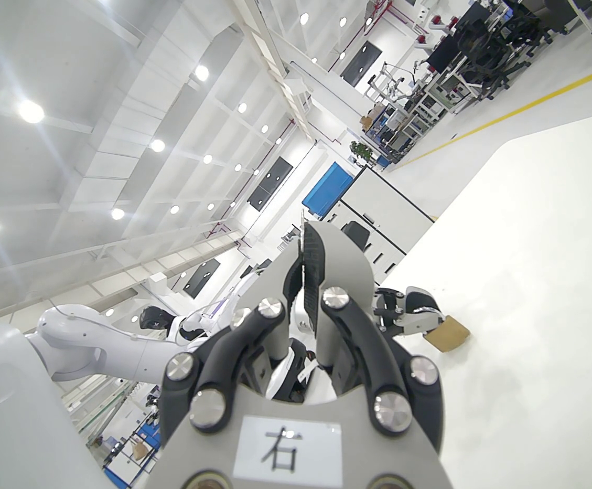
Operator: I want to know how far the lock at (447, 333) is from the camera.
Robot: 32 centimeters
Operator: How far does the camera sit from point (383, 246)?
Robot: 220 centimeters
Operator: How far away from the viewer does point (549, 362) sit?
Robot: 21 centimeters
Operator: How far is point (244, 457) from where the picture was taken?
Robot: 6 centimeters
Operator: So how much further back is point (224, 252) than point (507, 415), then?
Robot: 708 centimeters
